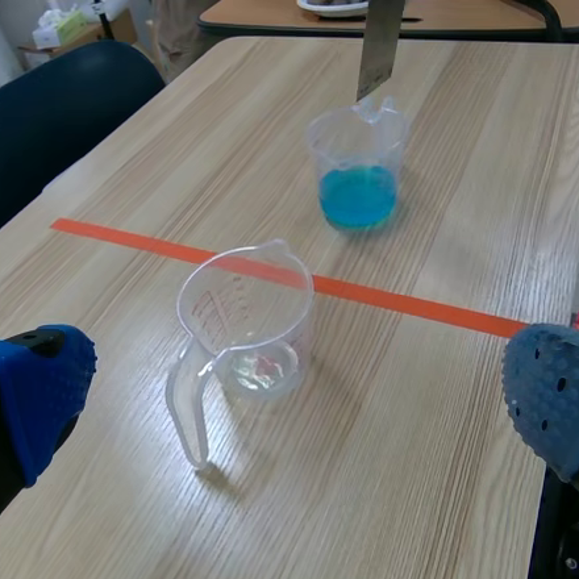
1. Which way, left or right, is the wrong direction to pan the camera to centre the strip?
left
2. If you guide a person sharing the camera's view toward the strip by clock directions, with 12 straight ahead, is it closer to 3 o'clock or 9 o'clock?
3 o'clock
